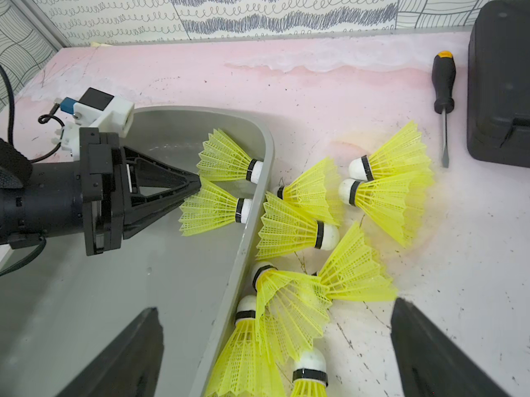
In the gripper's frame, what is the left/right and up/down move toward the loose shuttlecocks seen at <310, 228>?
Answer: 3.3 cm to the right, 8.5 cm down
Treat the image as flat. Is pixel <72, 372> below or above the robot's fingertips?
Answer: below
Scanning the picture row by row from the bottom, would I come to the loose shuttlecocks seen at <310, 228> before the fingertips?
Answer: no
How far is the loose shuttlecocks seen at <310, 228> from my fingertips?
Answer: roughly 17.6 cm
